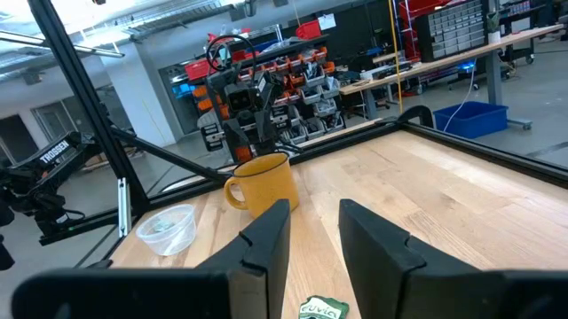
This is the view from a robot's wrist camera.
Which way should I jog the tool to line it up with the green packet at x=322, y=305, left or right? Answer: Right
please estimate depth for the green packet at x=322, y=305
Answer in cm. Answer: 29.9 cm
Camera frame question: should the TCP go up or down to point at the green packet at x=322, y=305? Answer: Down
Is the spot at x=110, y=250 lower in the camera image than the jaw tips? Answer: Yes
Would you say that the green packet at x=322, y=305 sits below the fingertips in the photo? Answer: Yes
